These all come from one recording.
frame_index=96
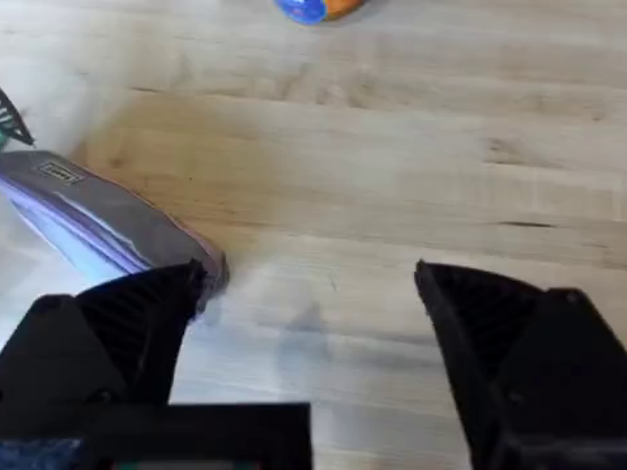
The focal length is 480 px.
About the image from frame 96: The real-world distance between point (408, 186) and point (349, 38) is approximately 17.2cm.
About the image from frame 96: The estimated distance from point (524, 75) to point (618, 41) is 10.2cm.
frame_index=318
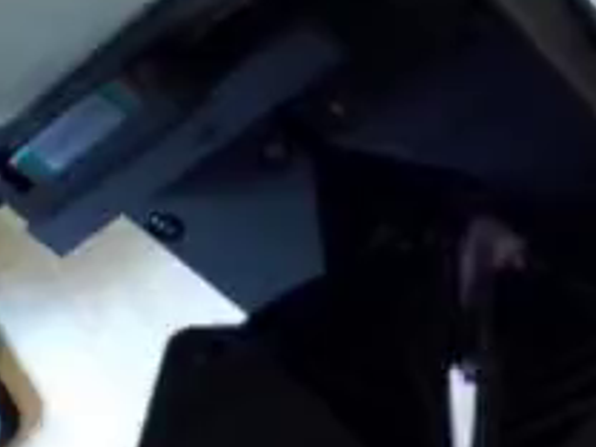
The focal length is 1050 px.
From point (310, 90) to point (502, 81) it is 2.8cm.
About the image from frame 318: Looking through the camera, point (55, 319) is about 41.8cm away.
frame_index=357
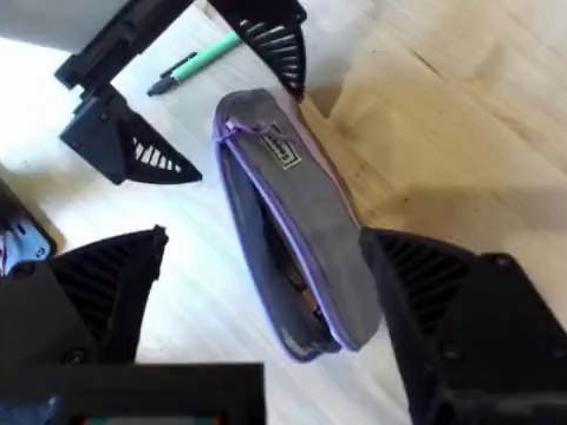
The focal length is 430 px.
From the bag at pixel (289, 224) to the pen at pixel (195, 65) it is 20.2cm.
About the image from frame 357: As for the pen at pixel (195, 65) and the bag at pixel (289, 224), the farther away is the pen.
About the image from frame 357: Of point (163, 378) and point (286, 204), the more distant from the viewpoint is point (286, 204).
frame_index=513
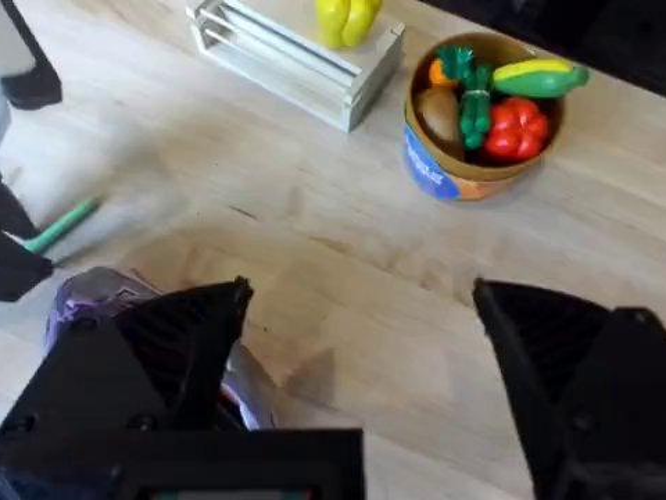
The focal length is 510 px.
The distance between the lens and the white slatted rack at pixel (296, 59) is 50.2cm.
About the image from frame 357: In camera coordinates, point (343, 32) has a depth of 37.8cm.
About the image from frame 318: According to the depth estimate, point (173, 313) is 38.6cm from the camera.
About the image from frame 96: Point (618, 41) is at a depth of 48.1cm.
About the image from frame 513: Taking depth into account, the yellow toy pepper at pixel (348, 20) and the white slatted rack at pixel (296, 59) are 7.6cm apart.
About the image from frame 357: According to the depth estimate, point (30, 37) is 20.6cm from the camera.
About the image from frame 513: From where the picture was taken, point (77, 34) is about 54.7cm away.
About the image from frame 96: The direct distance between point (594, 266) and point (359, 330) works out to 21.9cm.
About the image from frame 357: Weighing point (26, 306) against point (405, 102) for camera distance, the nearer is point (26, 306).
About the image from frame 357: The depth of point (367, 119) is 37.4cm.
